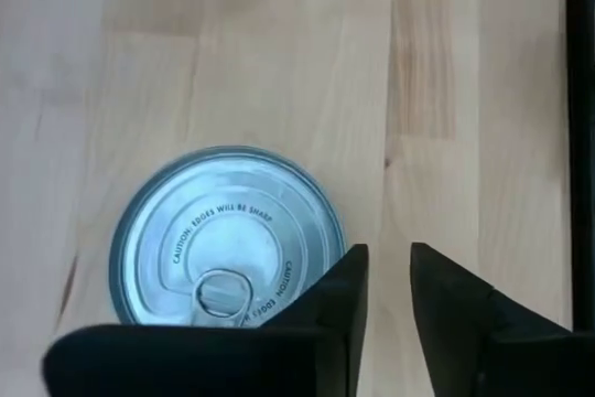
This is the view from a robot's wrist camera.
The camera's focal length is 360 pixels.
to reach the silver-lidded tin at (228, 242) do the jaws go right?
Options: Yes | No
No
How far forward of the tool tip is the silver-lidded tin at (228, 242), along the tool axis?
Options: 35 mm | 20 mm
20 mm
